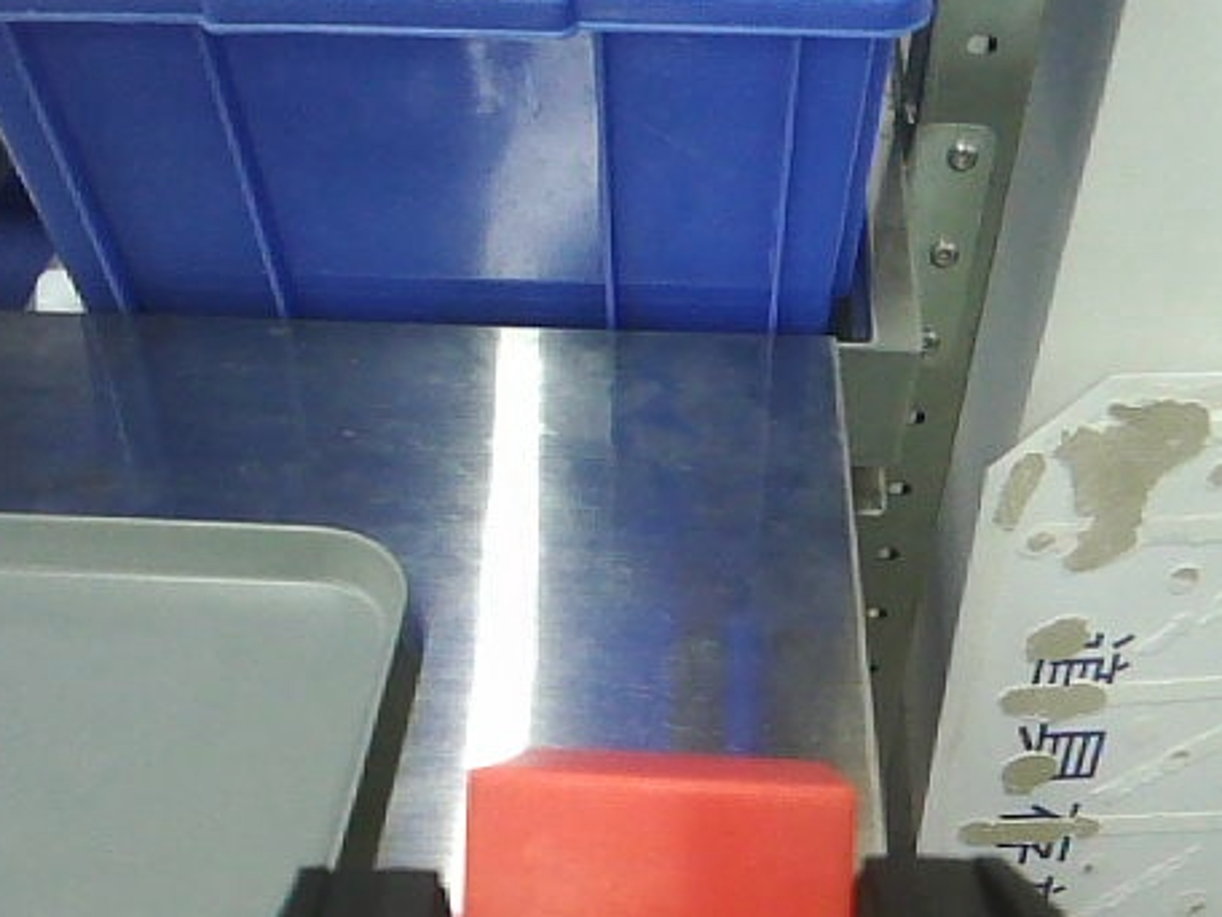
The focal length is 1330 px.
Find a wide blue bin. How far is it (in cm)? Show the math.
Pixel: (644, 162)
Edges: (17, 163), (869, 163)
Span in pixels = 869 - 17 = 852 px
True span ~ 32.1 cm
Distance from the camera = focal length * true span / span in pixels = 1330 * 32.1 / 852 = 50.1 cm
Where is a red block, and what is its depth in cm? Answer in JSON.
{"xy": [657, 899], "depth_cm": 10.9}
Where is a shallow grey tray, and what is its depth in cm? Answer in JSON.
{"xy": [79, 738], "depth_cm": 37.1}
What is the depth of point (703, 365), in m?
0.526
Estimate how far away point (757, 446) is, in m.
0.486
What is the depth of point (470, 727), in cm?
38.5
